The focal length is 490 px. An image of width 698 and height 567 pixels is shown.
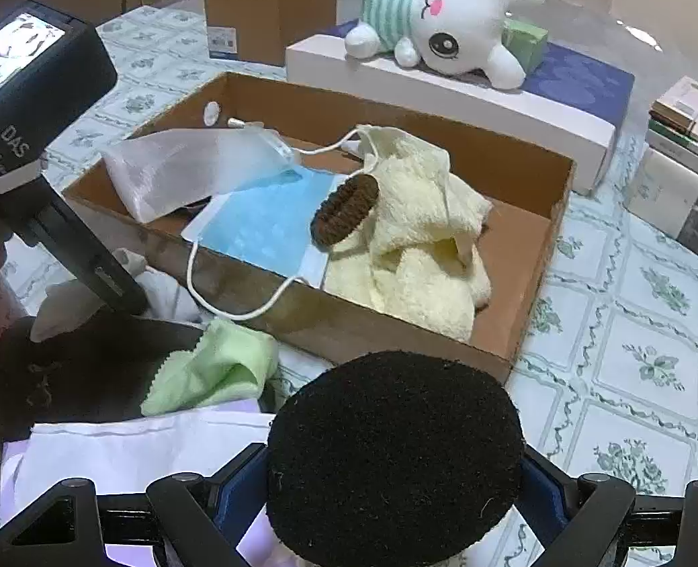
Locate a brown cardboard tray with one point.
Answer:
(532, 285)

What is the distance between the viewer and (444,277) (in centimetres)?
30.9

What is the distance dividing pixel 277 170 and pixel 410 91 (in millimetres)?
170

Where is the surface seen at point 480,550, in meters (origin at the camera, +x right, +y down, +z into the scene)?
(0.065, 0.135, 0.223)

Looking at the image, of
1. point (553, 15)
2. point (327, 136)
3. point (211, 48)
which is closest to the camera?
point (327, 136)

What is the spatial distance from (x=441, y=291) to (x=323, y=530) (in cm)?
20.9

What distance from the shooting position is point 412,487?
0.349 ft

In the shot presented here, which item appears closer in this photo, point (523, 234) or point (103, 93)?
point (103, 93)

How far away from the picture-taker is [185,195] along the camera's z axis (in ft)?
1.114

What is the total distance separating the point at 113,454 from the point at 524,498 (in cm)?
15.7

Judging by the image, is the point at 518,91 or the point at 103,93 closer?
the point at 103,93

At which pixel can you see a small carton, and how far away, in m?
[270, 12], 0.558 m

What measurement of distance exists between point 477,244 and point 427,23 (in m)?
0.228

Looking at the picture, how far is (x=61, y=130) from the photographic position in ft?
0.548

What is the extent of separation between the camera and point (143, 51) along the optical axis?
26.11 inches

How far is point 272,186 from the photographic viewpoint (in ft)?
1.284

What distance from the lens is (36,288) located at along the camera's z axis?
35.0 centimetres

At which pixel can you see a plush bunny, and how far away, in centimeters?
(445, 23), 42.1 centimeters

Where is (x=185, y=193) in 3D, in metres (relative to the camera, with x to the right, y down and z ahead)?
(-0.116, -0.064, 0.339)

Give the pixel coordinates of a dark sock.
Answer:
[82, 371]

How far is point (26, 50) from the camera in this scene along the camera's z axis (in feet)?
0.482
